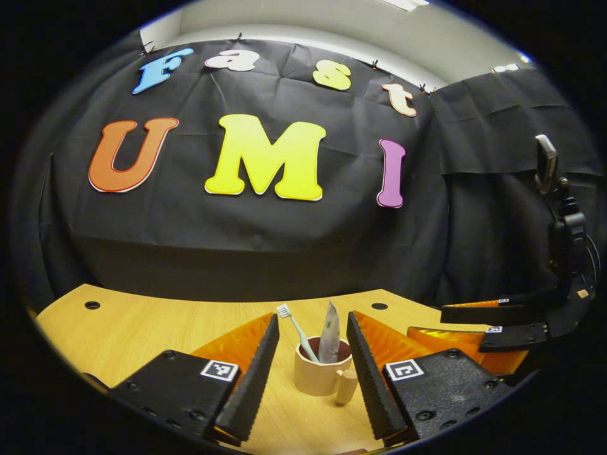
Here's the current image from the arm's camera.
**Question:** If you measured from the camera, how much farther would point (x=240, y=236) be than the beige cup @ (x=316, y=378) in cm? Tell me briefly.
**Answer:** In this image, point (x=240, y=236) is behind the beige cup @ (x=316, y=378) by roughly 33.5 centimeters.

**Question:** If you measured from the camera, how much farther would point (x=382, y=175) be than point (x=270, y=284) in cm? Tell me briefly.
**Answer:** In this image, point (x=382, y=175) is behind point (x=270, y=284) by roughly 11.5 centimeters.

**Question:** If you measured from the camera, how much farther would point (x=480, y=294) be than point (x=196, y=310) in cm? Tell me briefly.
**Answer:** In this image, point (x=480, y=294) is behind point (x=196, y=310) by roughly 22.2 centimeters.

